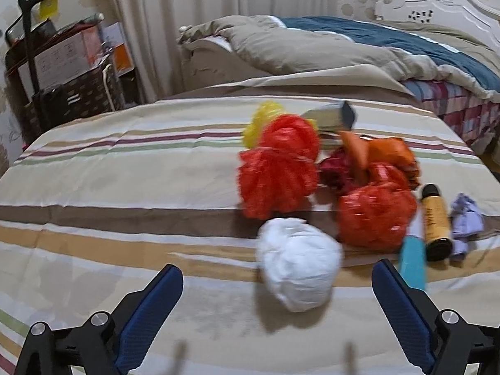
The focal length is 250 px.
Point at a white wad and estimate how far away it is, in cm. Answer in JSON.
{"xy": [298, 264], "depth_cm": 13.0}
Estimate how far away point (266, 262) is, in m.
0.137
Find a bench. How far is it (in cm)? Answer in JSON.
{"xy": [108, 208], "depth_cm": 20.3}
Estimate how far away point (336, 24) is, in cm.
131.0
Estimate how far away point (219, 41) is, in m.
0.820
